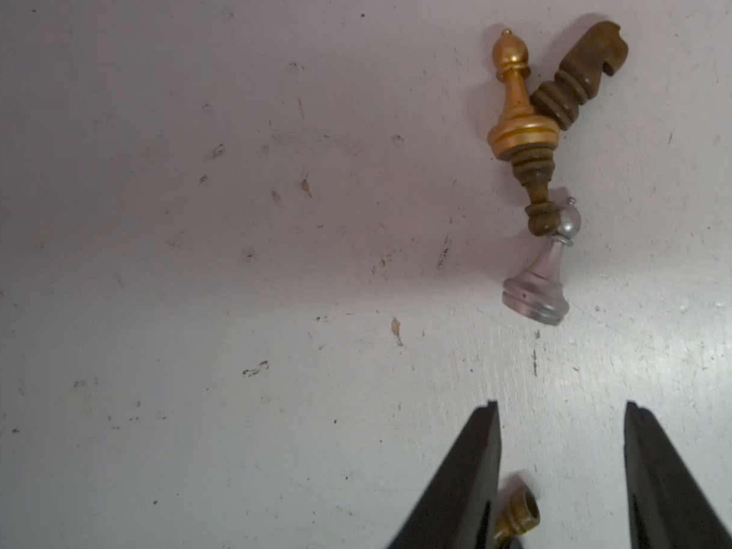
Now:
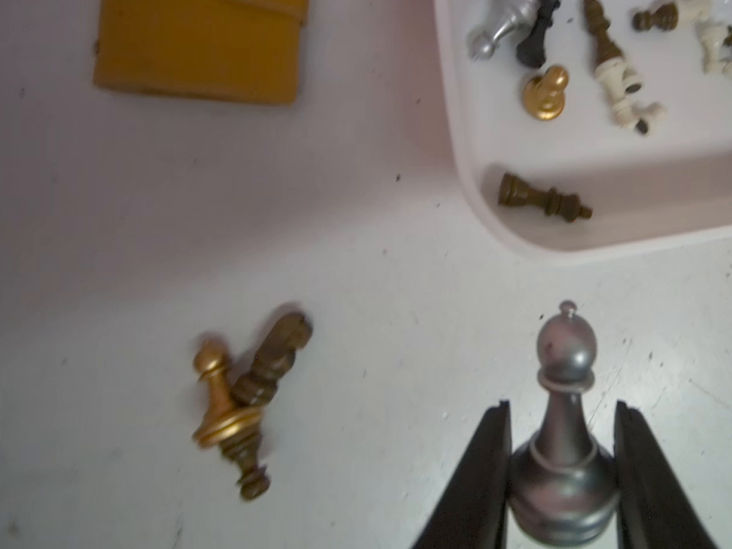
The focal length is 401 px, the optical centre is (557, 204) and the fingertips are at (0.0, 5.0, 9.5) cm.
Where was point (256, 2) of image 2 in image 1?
out of view
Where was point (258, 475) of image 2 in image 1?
[547, 208]
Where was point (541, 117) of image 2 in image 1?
out of view
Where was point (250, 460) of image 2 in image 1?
[543, 187]
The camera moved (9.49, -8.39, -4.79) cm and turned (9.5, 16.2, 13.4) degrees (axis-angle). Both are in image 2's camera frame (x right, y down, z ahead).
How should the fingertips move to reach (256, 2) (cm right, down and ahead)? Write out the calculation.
Same point in image 1: out of view, so can't triangulate
Depth by eye ≈ 19.1 cm
Right of the camera ≈ -14.4 cm
Down from the camera ≈ -9.0 cm
From the fingertips = (right, down, depth) - fingertips = (-14.4, -9.0, 19.1) - (0.0, 5.0, 9.5) = (-14.4, -14.0, 9.6) cm
Is that point where the fingertips would close? no
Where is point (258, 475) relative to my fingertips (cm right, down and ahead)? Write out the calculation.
Same point in image 1: (547, 208)
Lens distortion: small, but non-square pixels can throw off triangulation
Depth by eye ≈ 17.7 cm
Right of the camera ≈ -13.3 cm
Down from the camera ≈ 11.3 cm
From the fingertips = (right, down, depth) - fingertips = (-13.3, 11.3, 17.7) - (0.0, 5.0, 9.5) = (-13.3, 6.3, 8.2) cm
Is that point where the fingertips would close? no
